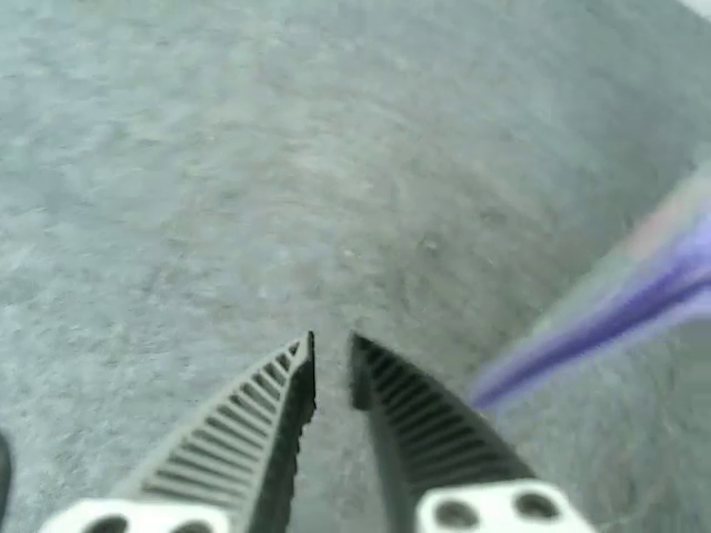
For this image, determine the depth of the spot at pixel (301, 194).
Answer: 0.304m
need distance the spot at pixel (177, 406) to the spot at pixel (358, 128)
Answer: 0.197m
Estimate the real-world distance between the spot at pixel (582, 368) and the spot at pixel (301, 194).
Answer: 0.218m
